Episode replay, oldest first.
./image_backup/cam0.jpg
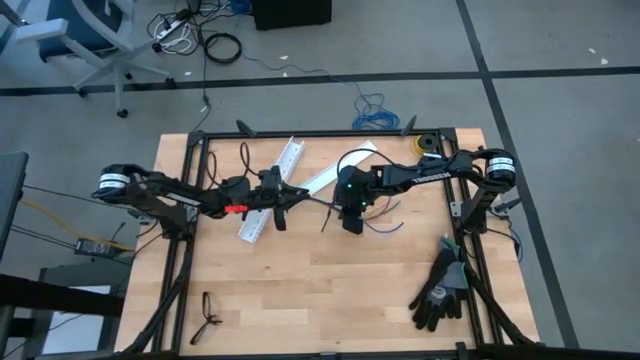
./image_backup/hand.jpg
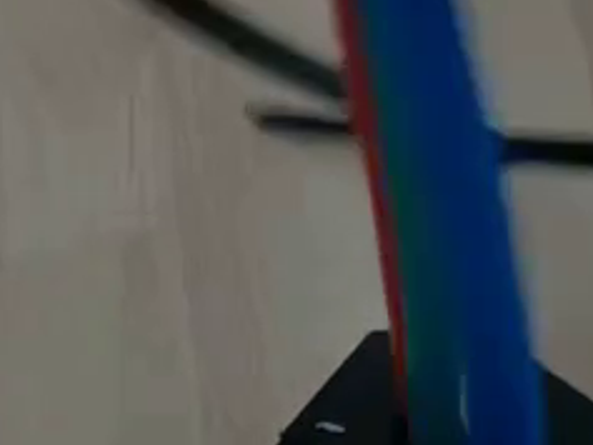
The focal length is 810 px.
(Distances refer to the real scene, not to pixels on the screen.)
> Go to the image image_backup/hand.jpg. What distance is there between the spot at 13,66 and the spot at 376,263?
They're about 10 cm apart.
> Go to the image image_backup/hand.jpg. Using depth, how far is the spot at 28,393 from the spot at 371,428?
12 cm or so.
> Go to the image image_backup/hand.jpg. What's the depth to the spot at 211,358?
Approximately 16 cm.
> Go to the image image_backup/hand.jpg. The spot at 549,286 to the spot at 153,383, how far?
Close to 8 cm.
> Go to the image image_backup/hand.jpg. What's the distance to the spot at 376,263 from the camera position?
It's about 16 cm away.
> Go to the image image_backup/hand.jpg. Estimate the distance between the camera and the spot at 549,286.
About 14 cm.
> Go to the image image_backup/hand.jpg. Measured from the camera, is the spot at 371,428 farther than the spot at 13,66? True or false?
false
